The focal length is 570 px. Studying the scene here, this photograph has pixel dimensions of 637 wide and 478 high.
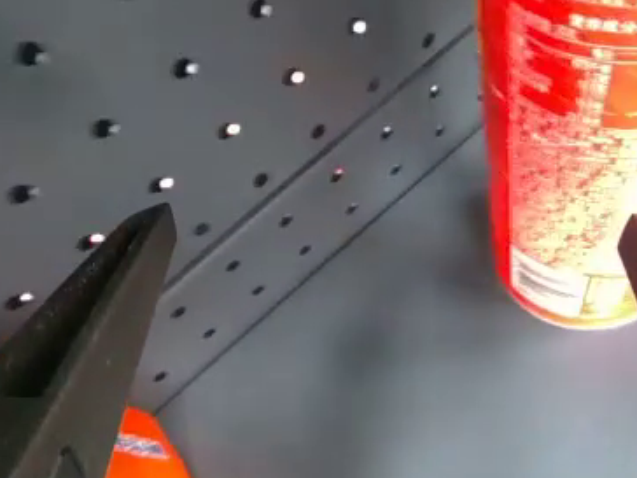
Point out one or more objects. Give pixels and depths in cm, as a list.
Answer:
- red chip can (632, 98): 11.1 cm

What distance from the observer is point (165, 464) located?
0.203 meters

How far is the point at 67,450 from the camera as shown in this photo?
81 millimetres

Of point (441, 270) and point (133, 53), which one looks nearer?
point (133, 53)

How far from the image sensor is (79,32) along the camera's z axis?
0.132 meters

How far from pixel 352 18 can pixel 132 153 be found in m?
0.074

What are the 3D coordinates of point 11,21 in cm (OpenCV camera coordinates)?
(-6.3, -4.4, 12.3)

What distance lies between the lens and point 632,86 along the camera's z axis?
0.356ft

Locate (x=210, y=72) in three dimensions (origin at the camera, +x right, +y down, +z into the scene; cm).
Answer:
(-2.8, -4.4, 15.6)

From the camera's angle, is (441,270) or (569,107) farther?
(441,270)

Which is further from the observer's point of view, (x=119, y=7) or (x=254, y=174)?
(x=254, y=174)

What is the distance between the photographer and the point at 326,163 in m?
0.204

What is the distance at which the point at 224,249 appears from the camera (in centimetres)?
20.2

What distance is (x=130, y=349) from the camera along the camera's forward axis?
0.339ft

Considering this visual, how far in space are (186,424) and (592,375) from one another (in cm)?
15.4

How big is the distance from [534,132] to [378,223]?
0.385 ft

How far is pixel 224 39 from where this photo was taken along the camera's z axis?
0.153m

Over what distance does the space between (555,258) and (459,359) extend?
2.51 inches
